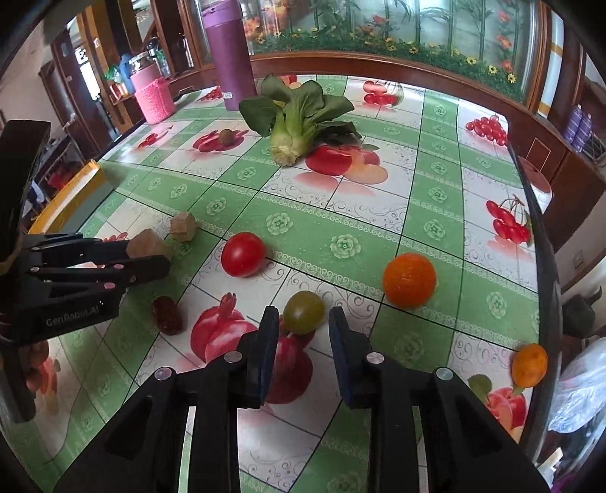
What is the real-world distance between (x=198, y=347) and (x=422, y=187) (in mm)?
239

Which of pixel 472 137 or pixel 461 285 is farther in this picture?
pixel 472 137

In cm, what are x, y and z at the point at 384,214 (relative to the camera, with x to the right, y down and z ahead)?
(7.1, -3.2, 18.7)

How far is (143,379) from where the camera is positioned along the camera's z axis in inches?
4.93

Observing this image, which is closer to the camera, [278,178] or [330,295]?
[330,295]

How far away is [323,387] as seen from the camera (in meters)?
0.12

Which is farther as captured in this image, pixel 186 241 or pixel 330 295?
pixel 186 241

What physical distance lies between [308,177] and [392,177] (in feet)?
0.28

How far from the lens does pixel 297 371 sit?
128mm

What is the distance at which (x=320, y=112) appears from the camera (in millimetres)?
224

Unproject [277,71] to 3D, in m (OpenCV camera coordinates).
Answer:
(-0.119, -0.916, 0.913)

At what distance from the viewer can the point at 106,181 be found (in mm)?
248

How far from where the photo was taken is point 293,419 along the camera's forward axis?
111 millimetres

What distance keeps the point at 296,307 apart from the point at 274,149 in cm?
16.1

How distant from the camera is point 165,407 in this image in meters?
0.05

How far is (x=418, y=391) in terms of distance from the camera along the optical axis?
0.06 meters

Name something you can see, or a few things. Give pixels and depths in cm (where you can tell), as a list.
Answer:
- round orange citrus [409, 280]: 12.3 cm
- round red tomato [242, 254]: 14.9 cm
- smaller orange fruit [529, 365]
- small green-yellow grape-like fruit [304, 312]: 13.1 cm

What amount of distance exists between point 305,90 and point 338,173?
0.341 ft
